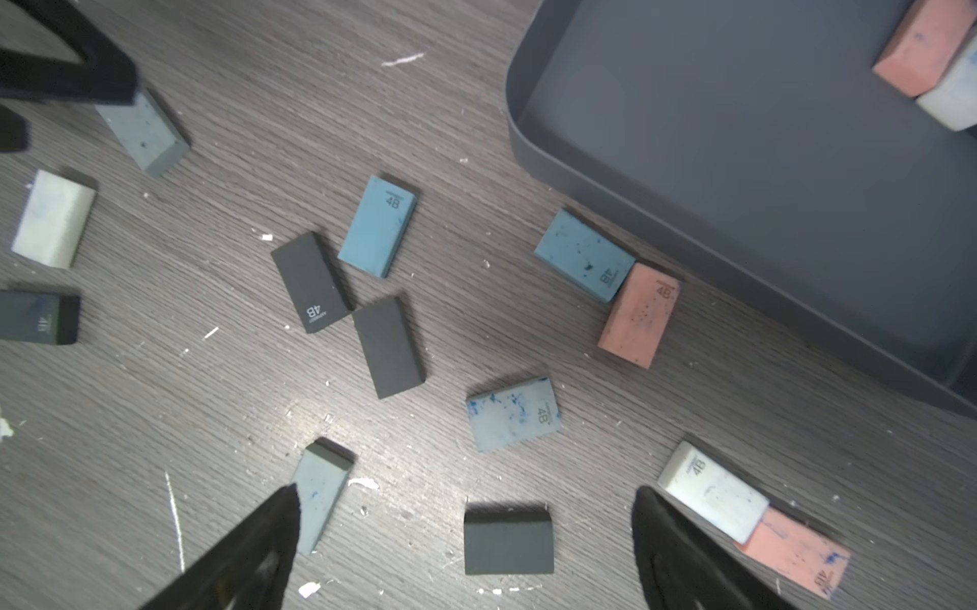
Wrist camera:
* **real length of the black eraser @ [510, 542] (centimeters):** 4
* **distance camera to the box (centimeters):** 17
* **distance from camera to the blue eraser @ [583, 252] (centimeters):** 17
